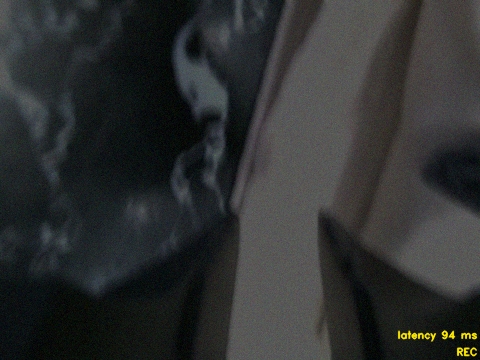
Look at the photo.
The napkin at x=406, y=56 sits 16.8 centimetres from the camera.
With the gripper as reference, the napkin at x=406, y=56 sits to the right.
